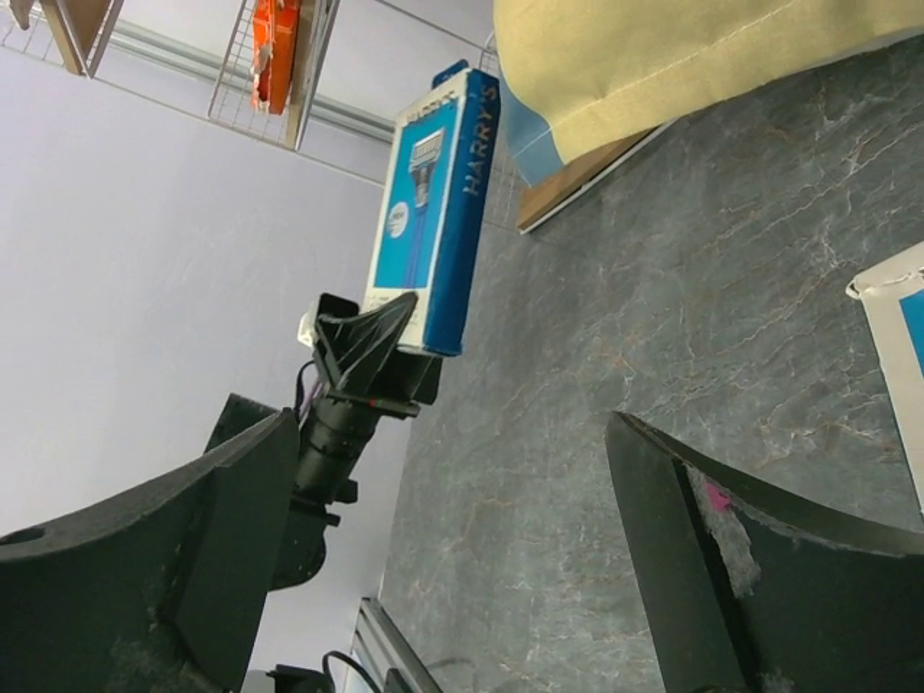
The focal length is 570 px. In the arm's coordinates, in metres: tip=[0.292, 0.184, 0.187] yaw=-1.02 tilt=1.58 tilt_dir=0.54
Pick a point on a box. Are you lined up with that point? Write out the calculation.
Box: pixel (430, 215)
Where the gripper would land if lowered vertically: (890, 532)
Gap right in the image ≈ -0.108 m
Gap up in the image ≈ 0.248 m
Image right, in the arm's axes = (cos(yaw), sin(yaw)) = (cos(-1.02), sin(-1.02)) = (0.523, -0.852)
Image up, in the arm's axes = (-sin(yaw), cos(yaw)) = (0.852, 0.523)
Move = gap right × image right + gap up × image up = -0.108 × (0.523, -0.852) + 0.248 × (0.852, 0.523) = (0.155, 0.222) m
Goal = tip + move = (0.292, 0.184) + (0.155, 0.222) = (0.447, 0.406) m
Distance to move = √(0.155² + 0.222²) = 0.271 m
Lined up (within 0.02 m)? 0.271 ≥ 0.02, so no
